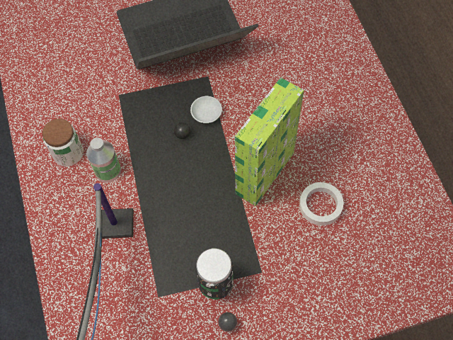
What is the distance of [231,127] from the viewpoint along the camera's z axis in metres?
1.687

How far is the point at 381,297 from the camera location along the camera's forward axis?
1.483 meters

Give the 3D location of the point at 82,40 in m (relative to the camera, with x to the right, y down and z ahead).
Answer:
(-0.406, -0.364, 1.820)

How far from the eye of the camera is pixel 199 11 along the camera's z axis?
6.044ft

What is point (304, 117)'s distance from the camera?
5.569 feet

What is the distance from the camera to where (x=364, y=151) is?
1.650m

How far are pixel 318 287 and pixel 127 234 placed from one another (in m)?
0.470

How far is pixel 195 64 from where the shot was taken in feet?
5.833

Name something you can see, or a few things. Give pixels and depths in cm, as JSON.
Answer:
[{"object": "laptop", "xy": [178, 28], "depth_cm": 181.7}, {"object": "jar", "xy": [214, 273], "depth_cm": 137.4}]

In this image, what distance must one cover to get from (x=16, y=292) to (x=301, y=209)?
884 mm

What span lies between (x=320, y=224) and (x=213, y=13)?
0.695m

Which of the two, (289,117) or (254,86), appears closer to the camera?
(289,117)

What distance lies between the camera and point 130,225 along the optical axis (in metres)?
1.555

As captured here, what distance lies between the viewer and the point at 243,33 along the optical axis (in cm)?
168.9

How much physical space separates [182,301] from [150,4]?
87.0 cm

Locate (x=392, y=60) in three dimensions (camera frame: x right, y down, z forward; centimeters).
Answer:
(66.6, -43.9, 259.0)

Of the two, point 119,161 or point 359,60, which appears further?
point 359,60

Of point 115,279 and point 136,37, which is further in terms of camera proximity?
point 136,37
